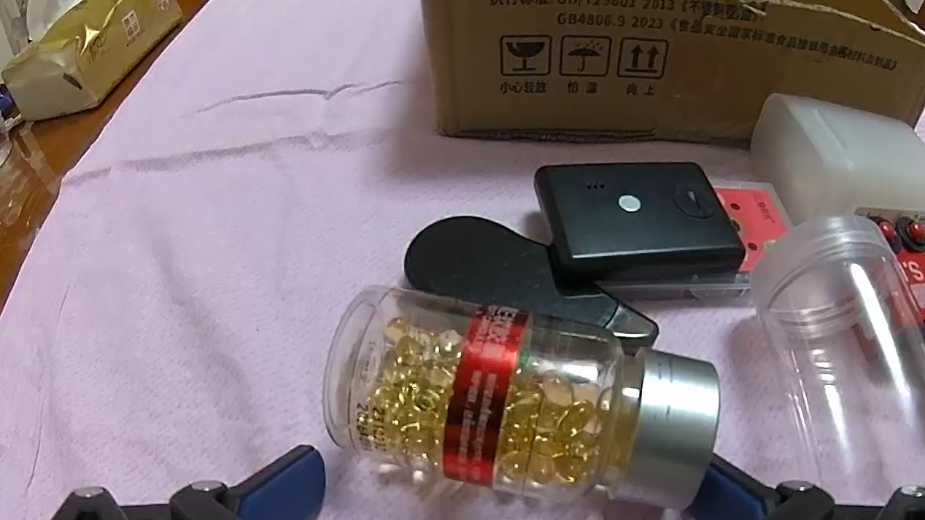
camera depth of the pill bottle @ <511, 400> ... 4.7 inches.
lens-to-cardboard box @ <575, 15> distance ... 7.2 inches.
object width the pill bottle @ <511, 400> ... 1.7 inches.
